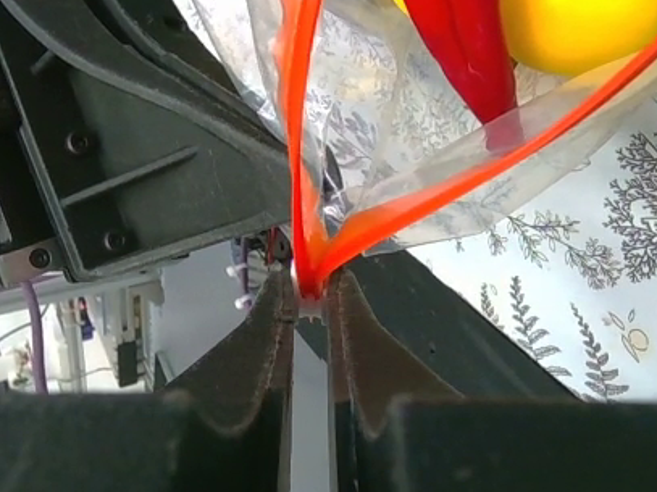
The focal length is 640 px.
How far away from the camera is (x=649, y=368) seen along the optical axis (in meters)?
0.219

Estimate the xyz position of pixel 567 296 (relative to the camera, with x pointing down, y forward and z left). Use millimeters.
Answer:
(19, 243, -91)

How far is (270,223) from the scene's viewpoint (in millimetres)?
149

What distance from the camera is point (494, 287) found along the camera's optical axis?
0.908 feet

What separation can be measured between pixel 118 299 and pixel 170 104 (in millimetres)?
843

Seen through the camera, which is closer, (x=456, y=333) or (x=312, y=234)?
(x=312, y=234)

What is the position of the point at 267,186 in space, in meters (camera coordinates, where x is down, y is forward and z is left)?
(-0.014, 0.144, 0.014)

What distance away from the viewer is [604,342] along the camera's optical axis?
0.233 m

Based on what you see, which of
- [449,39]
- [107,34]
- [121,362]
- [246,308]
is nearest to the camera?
[449,39]

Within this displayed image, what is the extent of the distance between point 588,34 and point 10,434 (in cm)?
12.8

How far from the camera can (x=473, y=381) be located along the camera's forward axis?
30.3 cm

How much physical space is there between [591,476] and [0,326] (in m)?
1.439

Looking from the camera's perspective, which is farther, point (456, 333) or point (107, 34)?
point (456, 333)

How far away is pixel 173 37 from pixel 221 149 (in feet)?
0.148

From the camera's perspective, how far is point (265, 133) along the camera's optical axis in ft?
0.478

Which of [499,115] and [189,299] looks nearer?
[499,115]

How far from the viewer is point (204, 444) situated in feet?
0.139

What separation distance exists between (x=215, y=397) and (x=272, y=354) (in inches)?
0.74

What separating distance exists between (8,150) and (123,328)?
824 mm

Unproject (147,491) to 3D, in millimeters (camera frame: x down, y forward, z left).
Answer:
(13, 35, 10)

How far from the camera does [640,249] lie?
0.698 ft

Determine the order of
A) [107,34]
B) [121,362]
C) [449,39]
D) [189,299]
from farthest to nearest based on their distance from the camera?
[121,362], [189,299], [107,34], [449,39]

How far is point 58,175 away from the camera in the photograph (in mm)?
164
